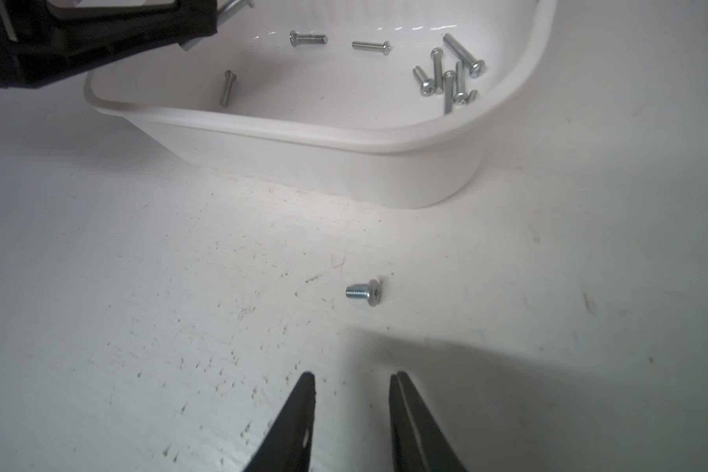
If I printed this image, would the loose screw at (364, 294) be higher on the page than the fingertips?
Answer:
Yes.
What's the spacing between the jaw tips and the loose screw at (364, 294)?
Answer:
Close to 44 millimetres.
